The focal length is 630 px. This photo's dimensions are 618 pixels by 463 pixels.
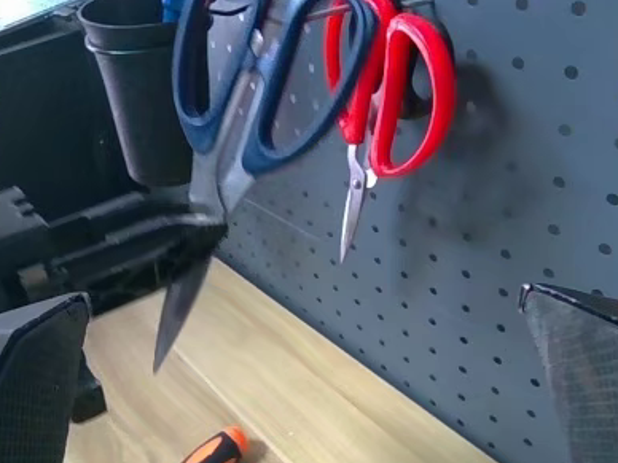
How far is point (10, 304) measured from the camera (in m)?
0.20

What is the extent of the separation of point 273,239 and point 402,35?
292 mm

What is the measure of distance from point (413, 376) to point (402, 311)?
0.05 m

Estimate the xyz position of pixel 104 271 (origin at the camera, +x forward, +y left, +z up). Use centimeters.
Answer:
(21.5, 7.2, -1.4)

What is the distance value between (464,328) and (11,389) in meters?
0.33

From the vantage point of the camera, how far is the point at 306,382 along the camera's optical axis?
47.5 centimetres

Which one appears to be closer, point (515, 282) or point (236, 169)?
point (236, 169)

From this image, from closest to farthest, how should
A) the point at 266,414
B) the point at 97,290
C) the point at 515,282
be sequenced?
the point at 97,290 → the point at 515,282 → the point at 266,414

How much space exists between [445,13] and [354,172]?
0.293 feet

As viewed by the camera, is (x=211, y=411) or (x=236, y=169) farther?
(x=211, y=411)

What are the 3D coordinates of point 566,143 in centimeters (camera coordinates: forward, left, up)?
(26.8, -10.5, 3.6)

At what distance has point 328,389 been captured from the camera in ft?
1.53

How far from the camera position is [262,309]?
0.56 metres

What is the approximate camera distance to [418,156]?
27.3cm

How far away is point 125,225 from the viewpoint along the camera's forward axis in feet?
0.77

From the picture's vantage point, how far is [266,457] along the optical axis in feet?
1.37

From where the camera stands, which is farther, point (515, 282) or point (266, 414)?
point (266, 414)

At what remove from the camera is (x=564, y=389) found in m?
0.10

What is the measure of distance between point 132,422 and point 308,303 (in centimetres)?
17.1

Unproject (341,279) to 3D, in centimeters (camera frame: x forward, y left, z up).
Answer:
(46.8, -2.4, -3.6)

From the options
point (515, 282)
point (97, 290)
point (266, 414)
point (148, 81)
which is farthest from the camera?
point (266, 414)

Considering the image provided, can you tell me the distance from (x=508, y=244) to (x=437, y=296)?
0.245ft

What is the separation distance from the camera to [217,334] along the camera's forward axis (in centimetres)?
53.5
